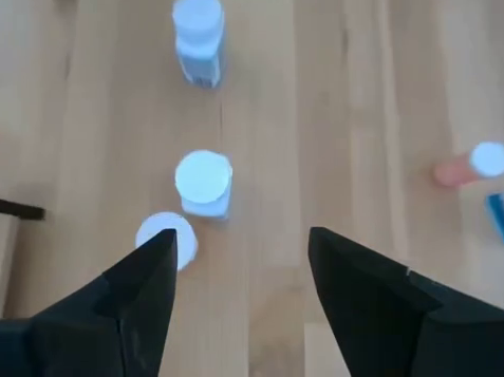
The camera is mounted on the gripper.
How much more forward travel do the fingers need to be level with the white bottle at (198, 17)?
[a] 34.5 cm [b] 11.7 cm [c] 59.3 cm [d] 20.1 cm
[d]
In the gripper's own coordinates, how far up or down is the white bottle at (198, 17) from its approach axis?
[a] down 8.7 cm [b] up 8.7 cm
[b]
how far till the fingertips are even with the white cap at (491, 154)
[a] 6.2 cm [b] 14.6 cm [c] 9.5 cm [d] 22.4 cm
[b]
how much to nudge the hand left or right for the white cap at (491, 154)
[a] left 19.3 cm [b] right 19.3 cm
[b]
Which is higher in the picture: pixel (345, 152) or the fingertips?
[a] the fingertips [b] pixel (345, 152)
[b]
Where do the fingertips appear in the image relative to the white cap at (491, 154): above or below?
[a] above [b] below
[b]
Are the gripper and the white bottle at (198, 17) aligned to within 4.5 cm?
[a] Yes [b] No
[b]
